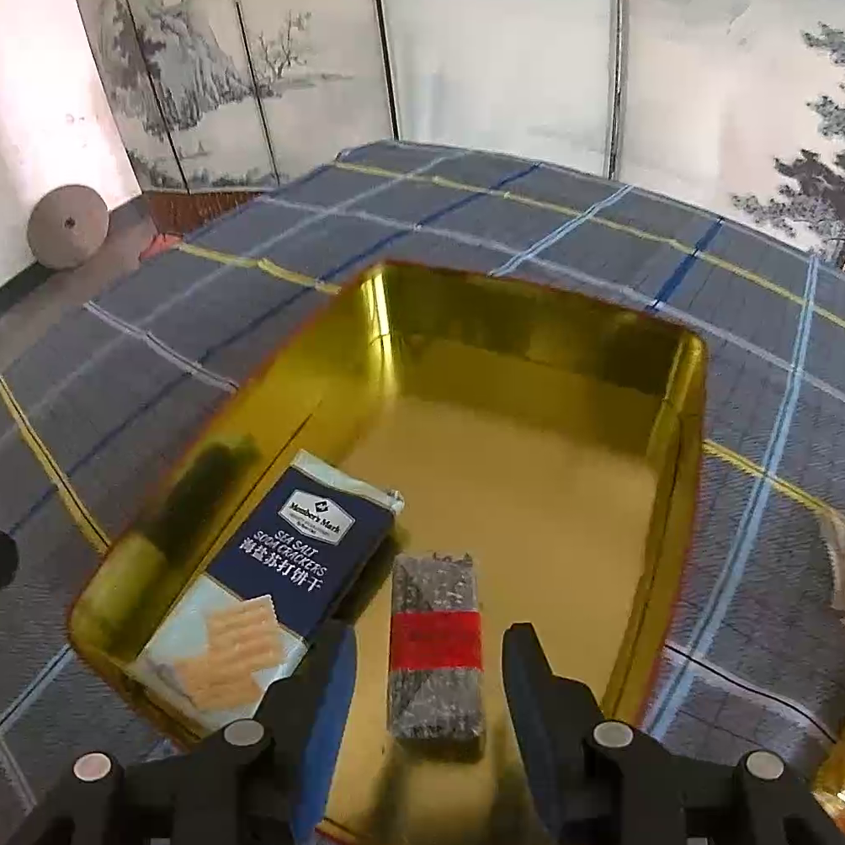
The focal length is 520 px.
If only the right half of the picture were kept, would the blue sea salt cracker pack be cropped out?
Yes

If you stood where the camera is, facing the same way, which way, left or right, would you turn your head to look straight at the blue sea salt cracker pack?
Left

